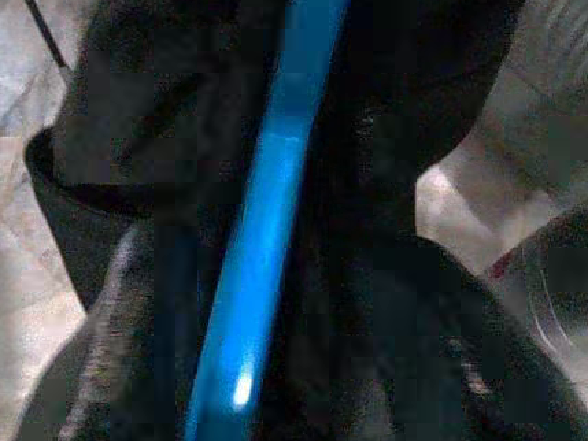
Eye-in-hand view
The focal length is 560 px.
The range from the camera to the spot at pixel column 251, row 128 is 3.9 inches.
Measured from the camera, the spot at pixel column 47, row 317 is 33.1 inches away.
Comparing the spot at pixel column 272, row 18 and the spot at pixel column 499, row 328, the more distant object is the spot at pixel column 272, row 18.
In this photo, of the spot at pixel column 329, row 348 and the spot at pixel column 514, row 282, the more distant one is the spot at pixel column 514, row 282.
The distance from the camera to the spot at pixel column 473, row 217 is 37.7 inches.
